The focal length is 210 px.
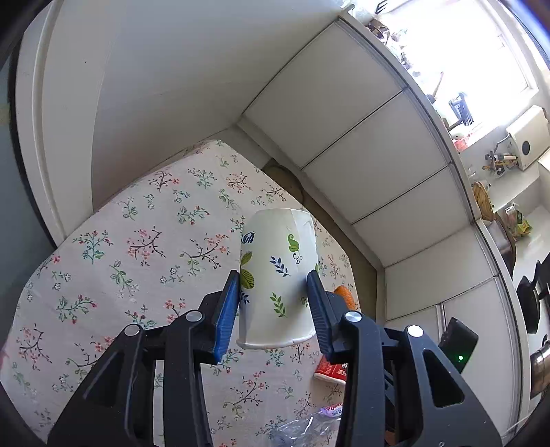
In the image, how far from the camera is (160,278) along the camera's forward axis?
230 mm

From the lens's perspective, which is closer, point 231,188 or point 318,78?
point 231,188

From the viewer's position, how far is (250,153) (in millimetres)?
943

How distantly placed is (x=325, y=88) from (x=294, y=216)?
83.1 cm

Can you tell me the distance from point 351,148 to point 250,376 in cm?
89.0

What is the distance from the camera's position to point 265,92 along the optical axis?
0.805 m

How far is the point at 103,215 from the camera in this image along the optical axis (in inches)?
8.07

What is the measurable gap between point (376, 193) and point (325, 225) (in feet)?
1.017

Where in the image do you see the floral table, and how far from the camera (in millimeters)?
[138, 248], 225 millimeters

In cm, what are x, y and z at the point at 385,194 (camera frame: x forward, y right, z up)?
(91.1, 52.9, 14.4)

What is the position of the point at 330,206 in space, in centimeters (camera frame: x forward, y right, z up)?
(107.6, 29.0, 9.8)

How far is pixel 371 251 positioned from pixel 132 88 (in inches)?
50.03

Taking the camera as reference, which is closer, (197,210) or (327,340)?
(327,340)

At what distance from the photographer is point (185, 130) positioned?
567 millimetres

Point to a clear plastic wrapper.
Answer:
(309, 426)

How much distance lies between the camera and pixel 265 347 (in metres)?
0.099

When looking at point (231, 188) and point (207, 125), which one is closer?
point (231, 188)

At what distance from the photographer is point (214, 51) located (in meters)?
0.323

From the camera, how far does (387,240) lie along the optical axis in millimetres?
1061
